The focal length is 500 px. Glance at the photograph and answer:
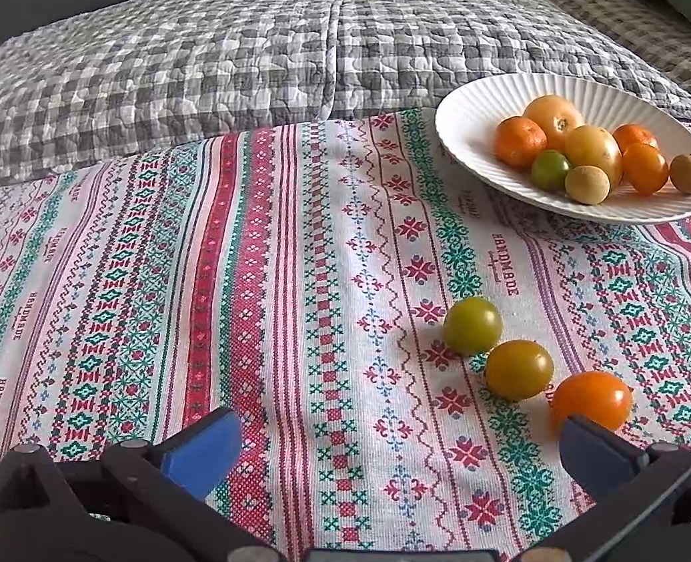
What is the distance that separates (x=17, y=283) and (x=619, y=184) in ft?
1.446

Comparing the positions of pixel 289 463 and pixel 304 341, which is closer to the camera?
pixel 289 463

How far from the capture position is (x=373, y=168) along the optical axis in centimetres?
34.7

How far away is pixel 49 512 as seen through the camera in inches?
2.55

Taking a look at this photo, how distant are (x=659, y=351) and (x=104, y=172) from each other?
423 millimetres

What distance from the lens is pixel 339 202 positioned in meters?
0.316

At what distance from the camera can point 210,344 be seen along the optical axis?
0.252m

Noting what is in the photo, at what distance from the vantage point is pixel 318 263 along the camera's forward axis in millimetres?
286

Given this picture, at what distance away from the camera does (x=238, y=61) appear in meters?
0.397

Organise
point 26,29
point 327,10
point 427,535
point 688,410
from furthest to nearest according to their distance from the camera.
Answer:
point 26,29 > point 327,10 > point 688,410 > point 427,535

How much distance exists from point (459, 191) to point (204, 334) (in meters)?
0.194

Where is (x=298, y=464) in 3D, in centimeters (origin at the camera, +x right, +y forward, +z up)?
(-2.1, 20.1, -7.7)

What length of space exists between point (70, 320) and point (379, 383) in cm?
19.5

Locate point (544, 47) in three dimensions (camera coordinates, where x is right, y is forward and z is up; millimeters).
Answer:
(182, 405, 224)

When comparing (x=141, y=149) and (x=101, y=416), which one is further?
(x=141, y=149)

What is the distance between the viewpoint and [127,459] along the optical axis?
0.090 metres

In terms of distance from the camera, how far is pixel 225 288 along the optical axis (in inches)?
10.77

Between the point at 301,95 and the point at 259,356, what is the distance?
0.244 m

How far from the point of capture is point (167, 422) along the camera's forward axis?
223mm

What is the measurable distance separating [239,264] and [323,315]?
0.218ft

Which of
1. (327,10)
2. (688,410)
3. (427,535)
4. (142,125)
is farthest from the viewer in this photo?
(327,10)

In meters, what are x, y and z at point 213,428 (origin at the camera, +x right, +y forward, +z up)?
(-0.035, 0.124, -0.038)
